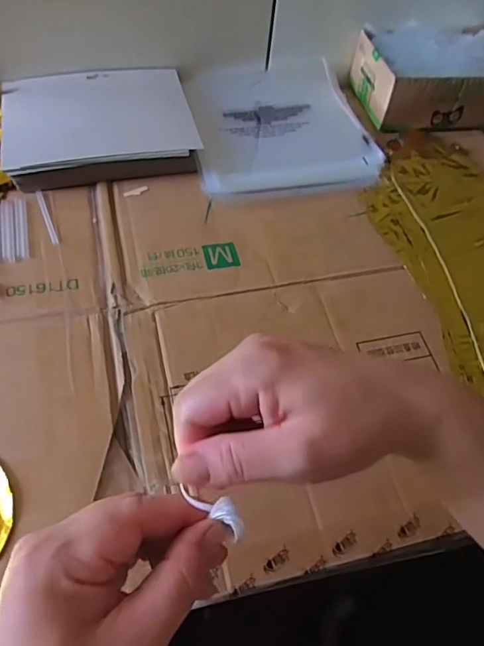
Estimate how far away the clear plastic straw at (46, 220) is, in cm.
51.3
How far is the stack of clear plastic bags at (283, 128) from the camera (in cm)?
62.5
